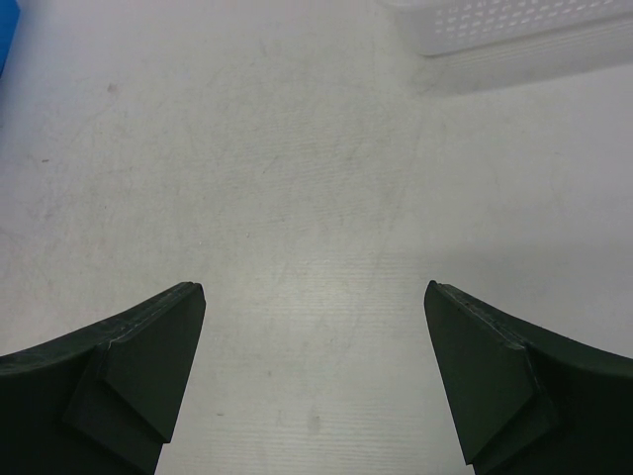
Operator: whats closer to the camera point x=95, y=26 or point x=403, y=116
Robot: Point x=403, y=116.
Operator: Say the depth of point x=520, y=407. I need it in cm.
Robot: 8.0 cm.
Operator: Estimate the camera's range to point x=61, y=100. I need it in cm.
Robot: 51.6 cm.
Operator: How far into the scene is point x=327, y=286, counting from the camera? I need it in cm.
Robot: 34.3 cm.
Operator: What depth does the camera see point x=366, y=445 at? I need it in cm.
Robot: 29.9 cm.
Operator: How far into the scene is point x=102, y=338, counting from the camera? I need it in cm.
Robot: 8.6 cm.
